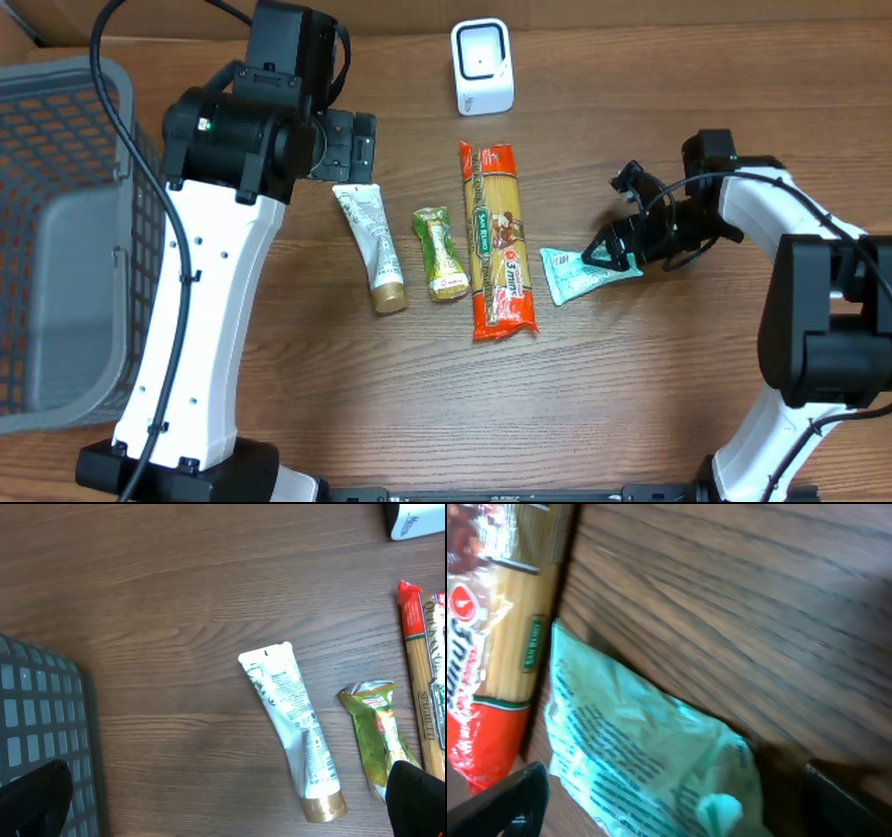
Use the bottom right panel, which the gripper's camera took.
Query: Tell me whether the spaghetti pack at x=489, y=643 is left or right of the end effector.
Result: To grasp the spaghetti pack at x=489, y=643, the jaws have to slide left.
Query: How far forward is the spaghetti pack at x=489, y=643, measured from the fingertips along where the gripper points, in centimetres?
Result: Moving straight along its axis, the tool tip reaches the level of the spaghetti pack at x=489, y=643 after 6.9 centimetres.
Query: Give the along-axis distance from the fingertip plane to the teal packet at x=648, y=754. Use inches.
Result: The forward distance from the fingertips along the approach axis to the teal packet at x=648, y=754 is 0.3 inches.
